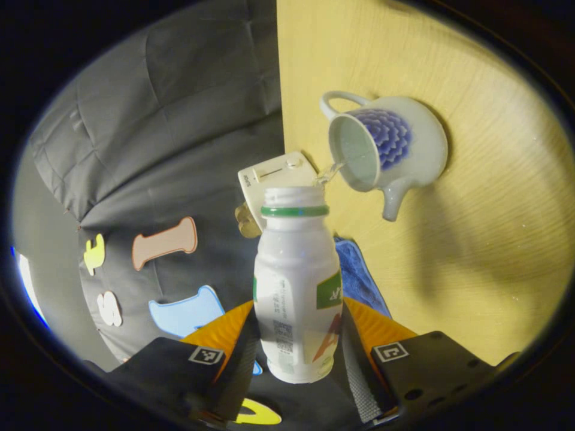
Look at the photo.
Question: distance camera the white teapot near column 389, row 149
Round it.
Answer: 10 centimetres

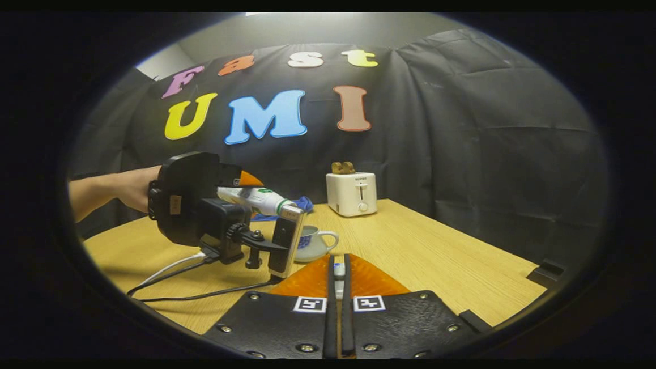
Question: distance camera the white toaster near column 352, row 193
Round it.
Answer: 54 centimetres

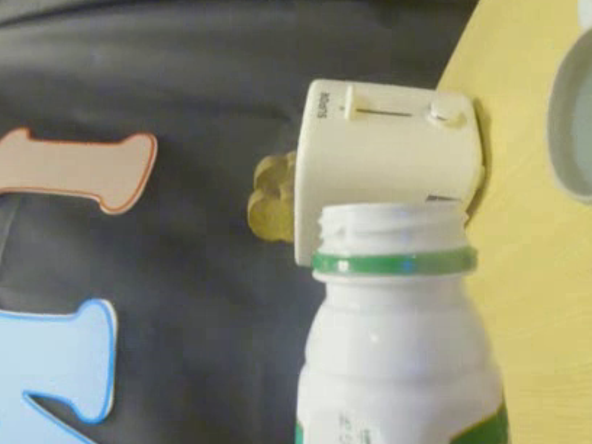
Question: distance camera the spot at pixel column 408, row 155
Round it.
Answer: 36 centimetres

